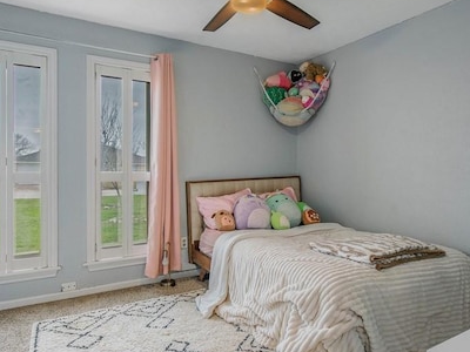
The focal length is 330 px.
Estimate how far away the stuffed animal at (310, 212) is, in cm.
352.2
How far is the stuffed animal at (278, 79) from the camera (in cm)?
379.6
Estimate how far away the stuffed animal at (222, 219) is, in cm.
320.7
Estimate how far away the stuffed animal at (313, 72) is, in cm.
367.0
